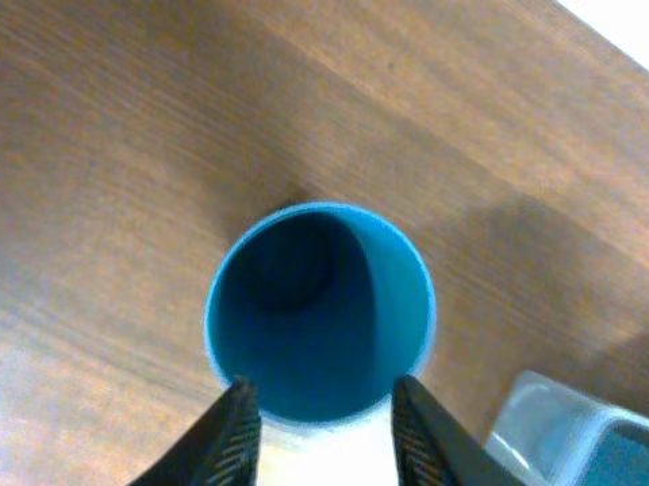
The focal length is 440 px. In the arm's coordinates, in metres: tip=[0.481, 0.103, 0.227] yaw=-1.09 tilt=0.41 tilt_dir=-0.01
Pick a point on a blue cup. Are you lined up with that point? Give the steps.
Blue cup: pixel (321, 309)
Spot straight below the gripper: (264, 257)
Offset right in the image ~ 0.041 m
Offset up in the image ~ -0.038 m
Image right, in the arm's axes = (cos(yaw), sin(yaw)) = (cos(-1.09), sin(-1.09)) = (0.462, -0.887)
Image up, in the arm's axes = (-sin(yaw), cos(yaw)) = (0.887, 0.462)
Move = offset right * image right + offset up * image up = 0.041 * (0.462, -0.887) + (-0.038) * (0.887, 0.462) = (-0.015, -0.054) m
Goal = tip + move = (0.481, 0.103) + (-0.015, -0.054) = (0.466, 0.049) m
Distance to move = sqrt((-0.015)**2 + (-0.054)**2) = 0.056 m
Lined up (within 0.02 m)? 0.056 >= 0.02, so no
